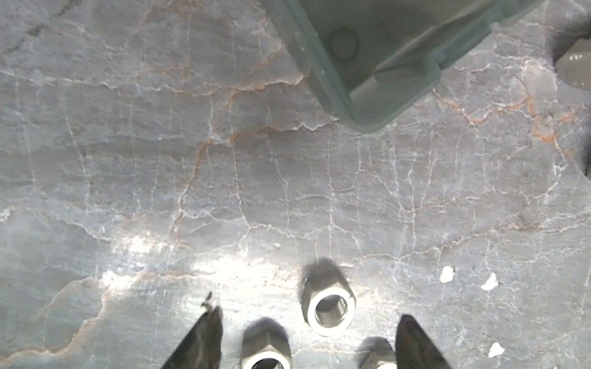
What distance is pixel (256, 160) from the camera at?
Answer:
15.2 centimeters
distance from camera to pixel (478, 241)?
Answer:
18.2 centimeters
In this picture, how far from the camera is pixel (513, 100)?
Answer:
16.8 centimeters
